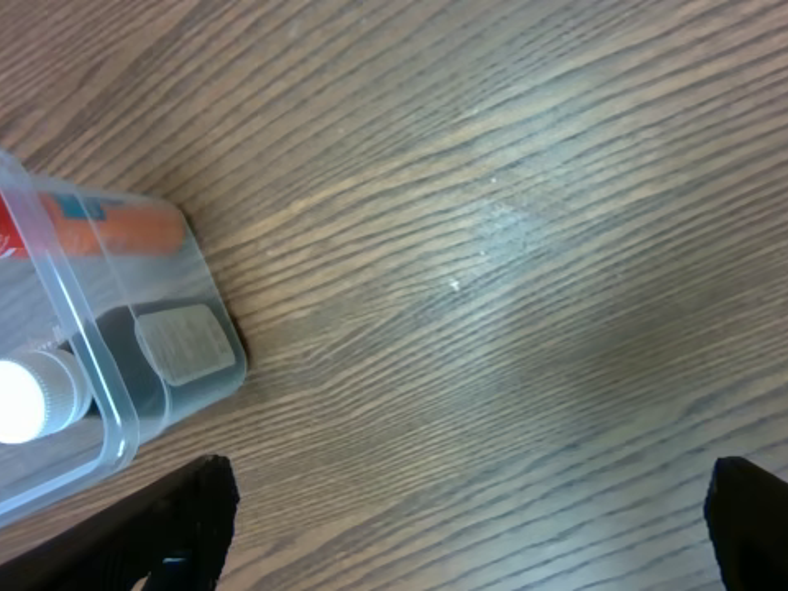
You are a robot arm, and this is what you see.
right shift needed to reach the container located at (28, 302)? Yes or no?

no

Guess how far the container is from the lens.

about 31.5 centimeters

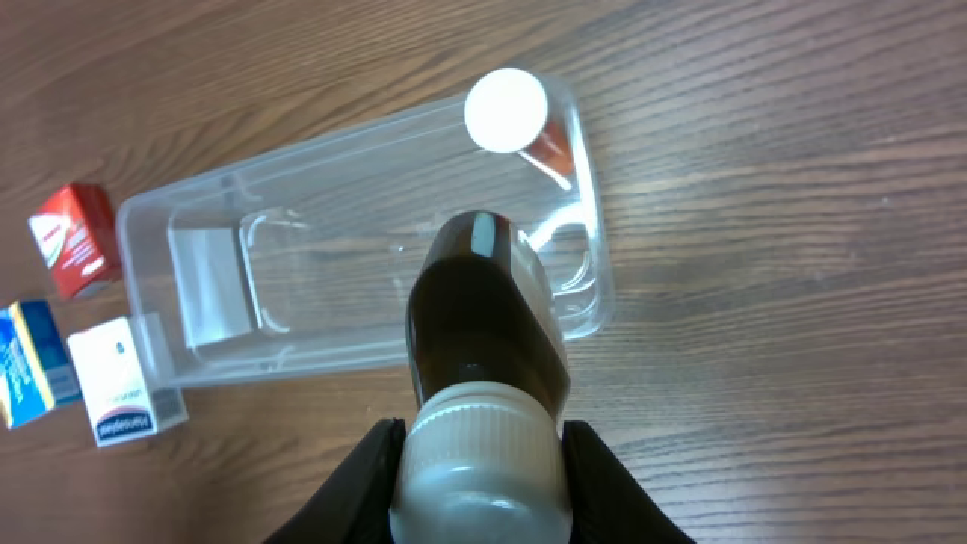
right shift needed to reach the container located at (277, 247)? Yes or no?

no

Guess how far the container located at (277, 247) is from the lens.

about 41.5 centimeters

